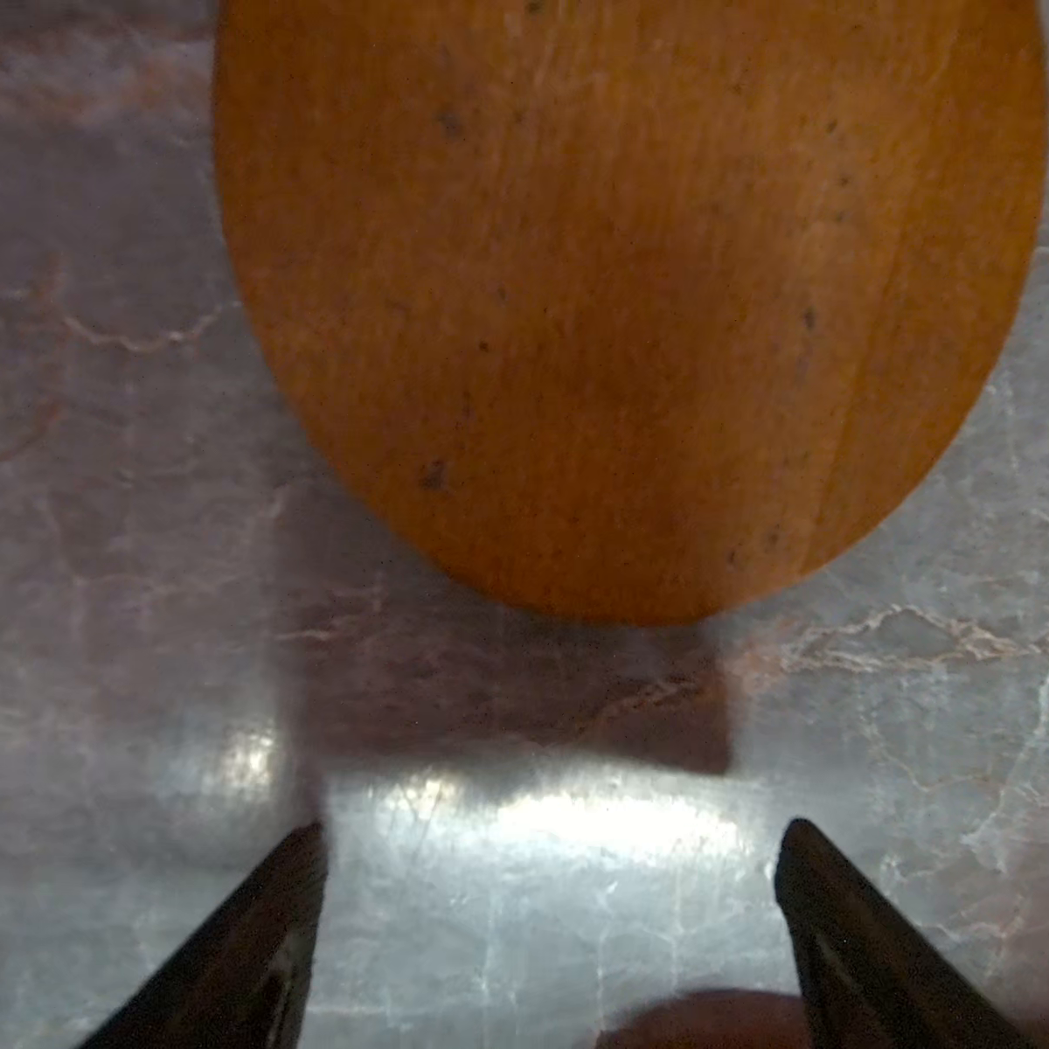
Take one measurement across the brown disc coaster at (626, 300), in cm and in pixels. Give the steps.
Real size ≈ 10.6 cm
Opposite edges: (246, 312), (1016, 312)
Apparent size = 1016 − 246 = 770 px
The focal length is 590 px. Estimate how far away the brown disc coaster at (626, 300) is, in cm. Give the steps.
Distance from the camera = focal length × real size ÷ apparent size = 590 × 10.6 ÷ 770 = 8.1 cm
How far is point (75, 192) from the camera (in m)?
0.077
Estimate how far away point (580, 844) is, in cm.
10.6
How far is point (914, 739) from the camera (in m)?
0.111
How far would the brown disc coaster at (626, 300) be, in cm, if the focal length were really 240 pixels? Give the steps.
Distance from the camera = focal length × real size ÷ apparent size = 240 × 10.6 ÷ 770 = 3.3 cm
